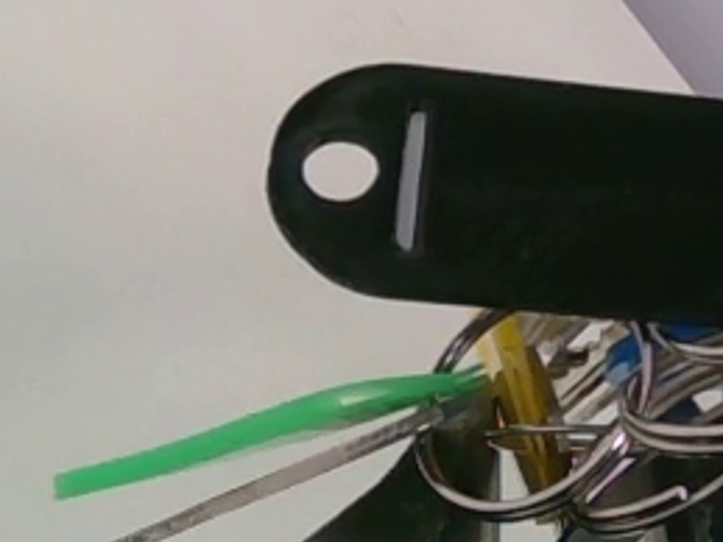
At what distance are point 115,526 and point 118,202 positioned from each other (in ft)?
0.389

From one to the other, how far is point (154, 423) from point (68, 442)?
0.094 ft

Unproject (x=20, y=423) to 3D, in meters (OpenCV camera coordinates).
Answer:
(-0.089, 0.041, 0.347)

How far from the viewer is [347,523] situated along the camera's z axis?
3.98 inches

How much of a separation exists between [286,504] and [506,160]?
297 millimetres

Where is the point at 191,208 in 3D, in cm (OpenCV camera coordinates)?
(-5.6, -2.2, 43.6)

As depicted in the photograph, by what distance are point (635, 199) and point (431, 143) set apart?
1.7cm

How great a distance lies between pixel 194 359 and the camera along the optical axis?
395 millimetres

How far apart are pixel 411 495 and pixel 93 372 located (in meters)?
0.273

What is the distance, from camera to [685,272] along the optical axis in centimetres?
9.8

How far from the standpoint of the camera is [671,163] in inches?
3.86

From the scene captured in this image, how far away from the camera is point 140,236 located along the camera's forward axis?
1.362 feet

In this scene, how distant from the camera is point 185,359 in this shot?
0.393m

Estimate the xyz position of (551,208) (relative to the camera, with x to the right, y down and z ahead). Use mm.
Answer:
(16, -5, 98)

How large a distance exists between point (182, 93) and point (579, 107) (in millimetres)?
385

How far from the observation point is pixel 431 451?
0.113 metres

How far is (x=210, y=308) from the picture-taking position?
41.2 centimetres

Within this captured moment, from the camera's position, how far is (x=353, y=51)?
55.6 centimetres
